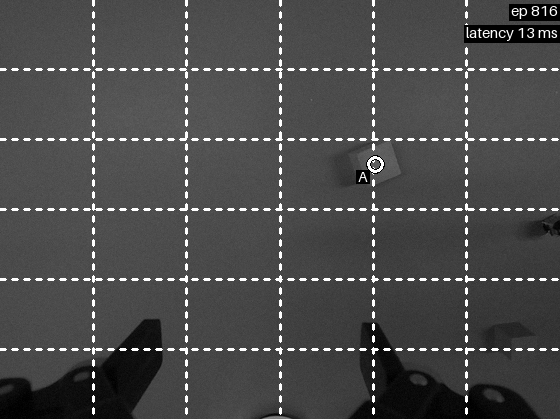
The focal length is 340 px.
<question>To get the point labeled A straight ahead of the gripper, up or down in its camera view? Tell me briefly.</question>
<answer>Nudge it up.</answer>
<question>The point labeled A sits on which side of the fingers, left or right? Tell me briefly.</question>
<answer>That's right.</answer>
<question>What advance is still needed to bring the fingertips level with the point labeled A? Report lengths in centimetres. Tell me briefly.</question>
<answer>Roughly 39.8 cm.</answer>
